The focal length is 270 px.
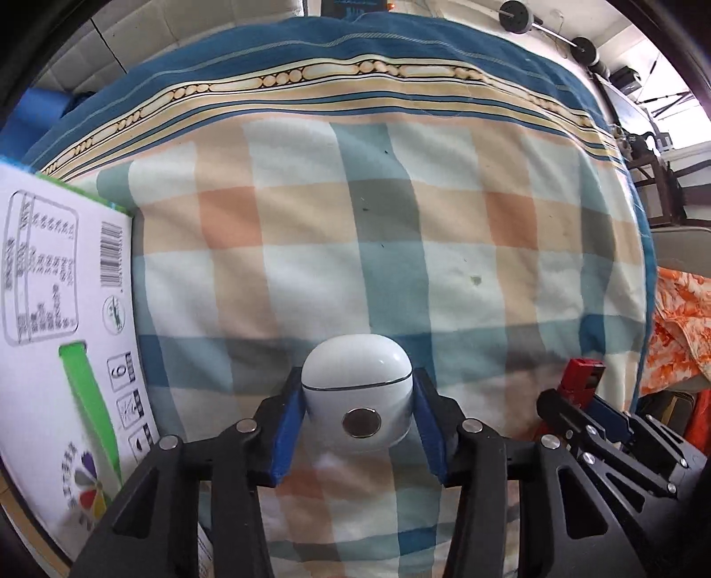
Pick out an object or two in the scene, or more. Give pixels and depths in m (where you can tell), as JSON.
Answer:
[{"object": "white earbud case", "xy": [358, 391], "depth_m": 0.096}, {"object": "printed white box", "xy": [58, 311]}, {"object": "checked quilt", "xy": [400, 249], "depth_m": 0.134}]

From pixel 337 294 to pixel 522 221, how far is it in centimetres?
11.4

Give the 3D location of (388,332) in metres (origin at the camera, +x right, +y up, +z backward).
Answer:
(0.016, -0.016, -0.136)

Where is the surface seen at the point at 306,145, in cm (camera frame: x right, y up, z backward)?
(-2.6, 8.1, -12.3)

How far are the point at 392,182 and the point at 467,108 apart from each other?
0.069 meters

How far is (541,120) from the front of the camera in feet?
0.387

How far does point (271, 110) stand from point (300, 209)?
64 mm

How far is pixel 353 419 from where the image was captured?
0.098m

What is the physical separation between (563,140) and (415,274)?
14.7cm

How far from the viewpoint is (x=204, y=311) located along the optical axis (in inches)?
5.02

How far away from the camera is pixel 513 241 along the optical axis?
0.138 meters

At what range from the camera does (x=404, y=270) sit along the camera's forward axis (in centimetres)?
13.5

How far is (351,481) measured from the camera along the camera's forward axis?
0.140 m

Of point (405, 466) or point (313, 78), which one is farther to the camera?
point (405, 466)

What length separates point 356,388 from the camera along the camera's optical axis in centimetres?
9.6

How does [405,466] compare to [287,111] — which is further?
[405,466]

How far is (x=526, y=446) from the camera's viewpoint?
0.211 ft

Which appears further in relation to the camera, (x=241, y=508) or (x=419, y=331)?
(x=419, y=331)
